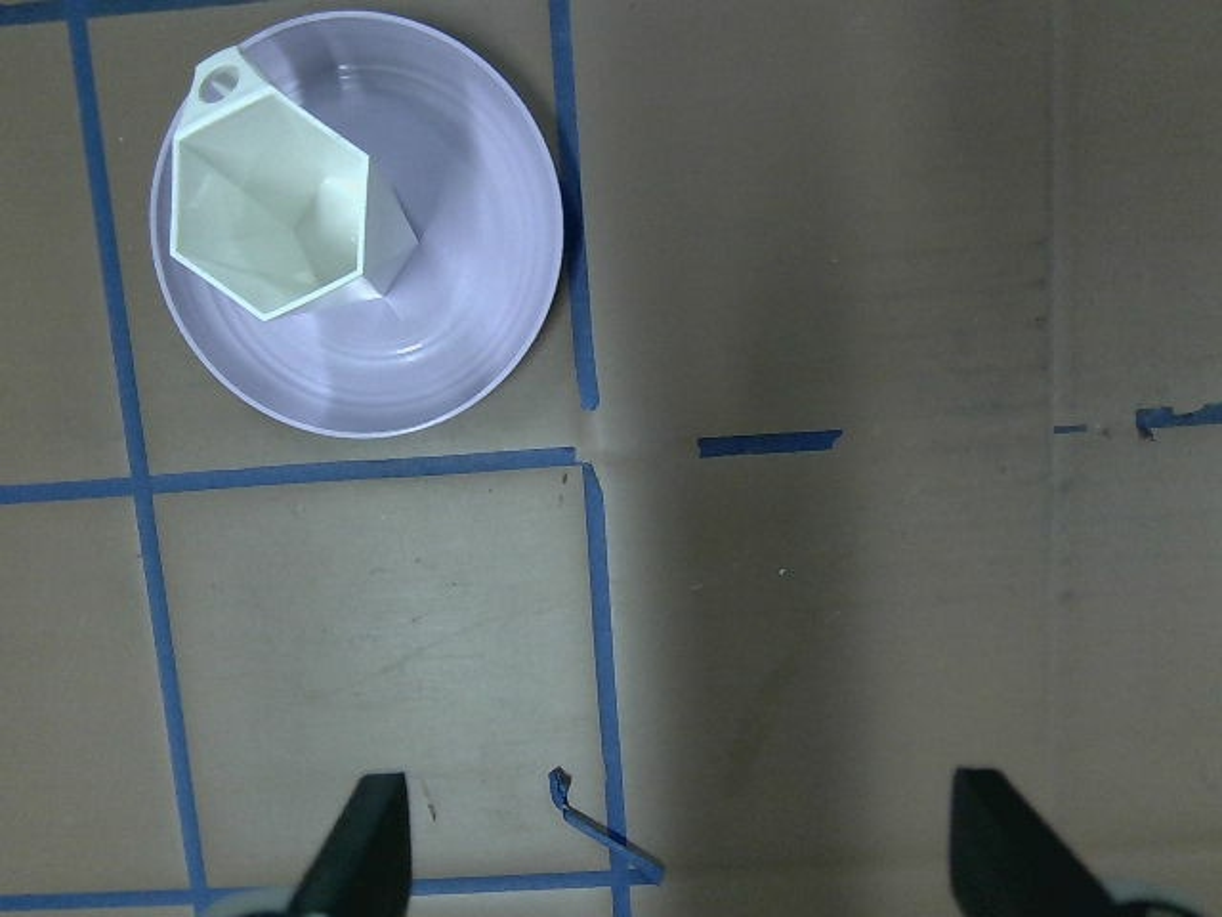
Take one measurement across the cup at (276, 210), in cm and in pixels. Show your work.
Physical span: about 10.7 cm
Endpoints: (178, 129), (378, 295)
Span in pixels = sqrt((378 - 178)^2 + (295 - 129)^2) = 260 px
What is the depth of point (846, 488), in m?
0.461
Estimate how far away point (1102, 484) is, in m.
0.457
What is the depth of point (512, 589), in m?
0.473
